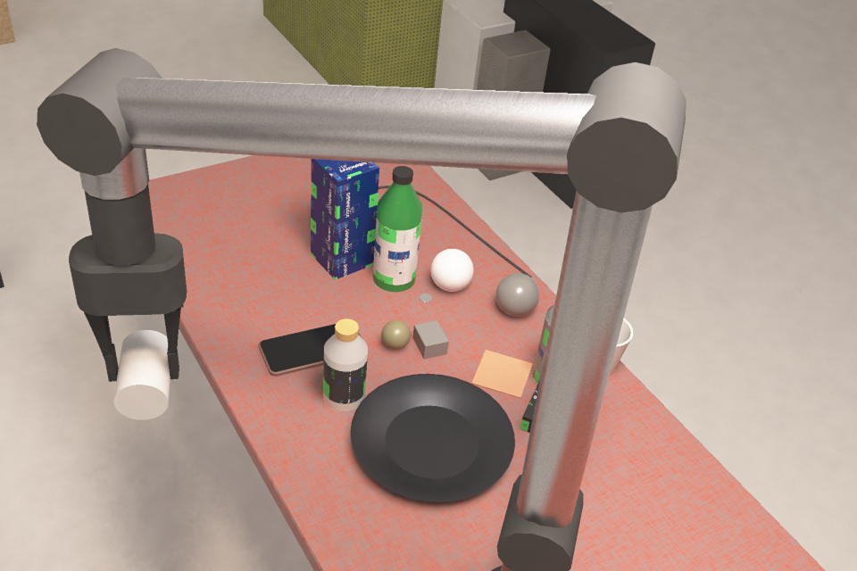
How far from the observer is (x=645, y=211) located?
70.6 cm

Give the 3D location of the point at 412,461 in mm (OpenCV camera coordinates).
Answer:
(-20, 228, 1256)

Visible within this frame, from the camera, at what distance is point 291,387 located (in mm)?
1340

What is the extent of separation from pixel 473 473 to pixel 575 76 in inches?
72.16

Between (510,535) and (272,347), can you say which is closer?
(510,535)

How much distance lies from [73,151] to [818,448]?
6.801ft

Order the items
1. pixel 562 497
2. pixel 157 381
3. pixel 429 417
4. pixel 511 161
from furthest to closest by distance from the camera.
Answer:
pixel 429 417, pixel 157 381, pixel 562 497, pixel 511 161

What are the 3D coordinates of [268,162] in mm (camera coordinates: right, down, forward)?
(-288, -221, 1742)

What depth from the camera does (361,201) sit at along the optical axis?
144.8cm

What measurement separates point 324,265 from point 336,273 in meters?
0.032

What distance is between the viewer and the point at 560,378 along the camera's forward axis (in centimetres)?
81.8

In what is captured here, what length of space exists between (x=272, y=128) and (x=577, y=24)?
2.227 m

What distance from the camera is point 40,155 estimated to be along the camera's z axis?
300.7cm

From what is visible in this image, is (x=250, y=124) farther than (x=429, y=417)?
No

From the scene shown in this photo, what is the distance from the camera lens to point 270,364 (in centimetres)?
135.8

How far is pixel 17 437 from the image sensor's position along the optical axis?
218.7 centimetres

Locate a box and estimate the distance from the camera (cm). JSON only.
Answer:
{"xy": [344, 215], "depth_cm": 144.2}

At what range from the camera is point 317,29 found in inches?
135.22
